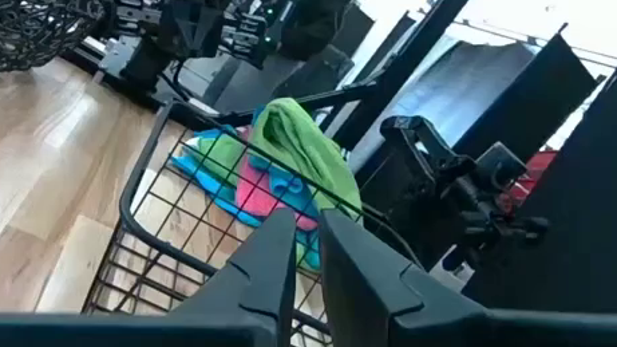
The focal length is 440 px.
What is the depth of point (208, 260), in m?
0.45
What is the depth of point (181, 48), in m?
0.52
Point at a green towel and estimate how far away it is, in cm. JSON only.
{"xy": [288, 137], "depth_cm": 58.3}
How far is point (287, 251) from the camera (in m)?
0.08
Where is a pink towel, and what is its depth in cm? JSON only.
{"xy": [258, 202], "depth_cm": 56.9}
